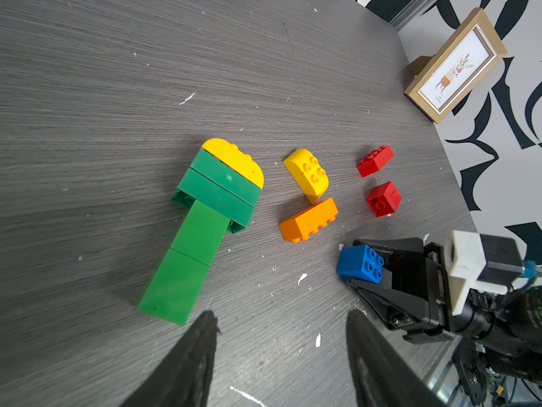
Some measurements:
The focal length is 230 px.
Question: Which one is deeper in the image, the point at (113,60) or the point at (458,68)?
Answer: the point at (458,68)

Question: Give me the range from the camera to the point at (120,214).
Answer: 0.176 m

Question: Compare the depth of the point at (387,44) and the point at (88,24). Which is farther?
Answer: the point at (387,44)

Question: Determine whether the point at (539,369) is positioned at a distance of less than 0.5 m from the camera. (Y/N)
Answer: Y

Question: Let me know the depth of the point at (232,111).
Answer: 0.258 m

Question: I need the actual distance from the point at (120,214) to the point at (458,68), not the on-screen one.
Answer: 0.762 m

